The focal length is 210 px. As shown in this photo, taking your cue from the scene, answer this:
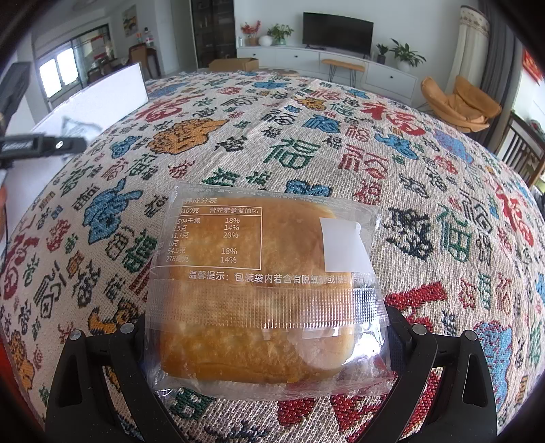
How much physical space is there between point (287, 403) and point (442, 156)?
1.070 ft

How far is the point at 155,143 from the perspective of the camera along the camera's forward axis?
0.22 meters

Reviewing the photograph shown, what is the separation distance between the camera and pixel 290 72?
204.4cm

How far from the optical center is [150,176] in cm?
17.9

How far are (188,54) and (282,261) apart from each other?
173.18 inches

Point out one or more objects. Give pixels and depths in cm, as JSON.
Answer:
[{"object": "wrapped bread", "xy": [258, 290], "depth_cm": 7.2}, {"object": "woven cloth", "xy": [425, 190], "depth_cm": 16.5}]

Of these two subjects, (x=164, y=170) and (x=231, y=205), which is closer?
(x=231, y=205)

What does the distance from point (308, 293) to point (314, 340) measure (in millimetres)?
17

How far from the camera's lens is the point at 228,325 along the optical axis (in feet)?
0.21

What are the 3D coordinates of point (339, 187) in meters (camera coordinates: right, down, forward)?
(0.056, -0.031, 0.161)

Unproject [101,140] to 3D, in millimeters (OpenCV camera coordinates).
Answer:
(-295, -150, 258)

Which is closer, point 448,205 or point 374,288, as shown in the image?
point 374,288

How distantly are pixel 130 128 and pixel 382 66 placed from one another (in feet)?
8.50

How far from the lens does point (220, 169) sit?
0.583 feet

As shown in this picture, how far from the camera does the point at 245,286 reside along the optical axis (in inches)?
2.84

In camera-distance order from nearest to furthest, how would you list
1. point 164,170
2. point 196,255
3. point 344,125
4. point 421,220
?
point 196,255 → point 421,220 → point 164,170 → point 344,125

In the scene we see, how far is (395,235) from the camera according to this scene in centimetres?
13.4

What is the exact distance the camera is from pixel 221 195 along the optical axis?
0.10 metres
